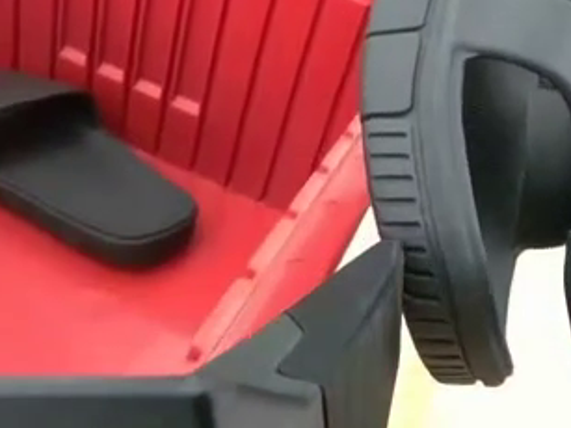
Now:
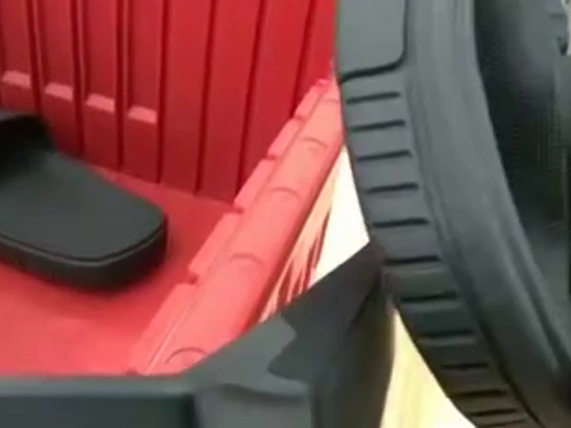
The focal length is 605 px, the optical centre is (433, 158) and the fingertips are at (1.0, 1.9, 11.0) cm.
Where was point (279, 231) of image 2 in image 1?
[330, 239]
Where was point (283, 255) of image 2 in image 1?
[334, 261]
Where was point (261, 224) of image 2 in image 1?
[314, 230]
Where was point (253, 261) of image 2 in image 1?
[306, 264]
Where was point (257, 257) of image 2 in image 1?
[310, 261]
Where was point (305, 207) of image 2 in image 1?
[355, 219]
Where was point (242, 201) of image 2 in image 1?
[297, 208]
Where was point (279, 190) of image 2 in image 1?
[331, 201]
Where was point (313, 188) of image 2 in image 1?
[361, 202]
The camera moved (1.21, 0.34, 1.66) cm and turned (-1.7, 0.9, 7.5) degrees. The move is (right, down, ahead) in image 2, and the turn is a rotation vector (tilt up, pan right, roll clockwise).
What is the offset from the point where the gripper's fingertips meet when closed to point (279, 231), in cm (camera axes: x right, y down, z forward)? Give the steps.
In image 1: (330, 239)
Lens distortion: small
Without the rotation = (330, 239) rotated by (1.7, -0.9, -7.5) degrees = (331, 234)
Shift in x = 331 − 279 = 52 px
Pixels from centre = 331 − 433 = -102 px
Depth = (focal length × move right − pixels from centre × move ahead) ÷ shift = (605 × 1.21 − (-102) × 1.66) ÷ 52 = (732.05 − (-169.32)) ÷ 52 = 901.37 ÷ 52 = 17.3 cm
Right of the camera = (x − centre x) × depth ÷ focal length = (279 − 433) × 17.3 ÷ 605 = -4.4 cm
Down from the camera = (y − centre y) × depth ÷ focal length = (231 − 158) × 17.3 ÷ 605 = 2.1 cm
Offset = (right, down, depth) − fingertips = (-4.4, 2.1, 17.3) − (1.0, 1.9, 11.0) = (-5.4, 0.2, 6.3) cm
Would the fingertips close on that exact spot? no
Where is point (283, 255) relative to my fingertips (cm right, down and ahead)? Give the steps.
In image 1: (334, 261)
Lens distortion: small
Without the rotation = (334, 261) rotated by (1.7, -0.9, -7.5) degrees = (338, 256)
Shift in x = 338 − 283 = 55 px
Pixels from centre = 338 − 433 = -95 px
Depth = (focal length × move right − pixels from centre × move ahead) ÷ shift = (605 × 1.21 − (-95) × 1.66) ÷ 55 = (732.05 − (-157.7)) ÷ 55 = 889.75 ÷ 55 = 16.2 cm
Right of the camera = (x − centre x) × depth ÷ focal length = (283 − 433) × 16.2 ÷ 605 = -4.0 cm
Down from the camera = (y − centre y) × depth ÷ focal length = (255 − 158) × 16.2 ÷ 605 = 2.6 cm
Offset = (right, down, depth) − fingertips = (-4.0, 2.6, 16.2) − (1.0, 1.9, 11.0) = (-5.0, 0.7, 5.2) cm
Would the fingertips close on that exact spot? no
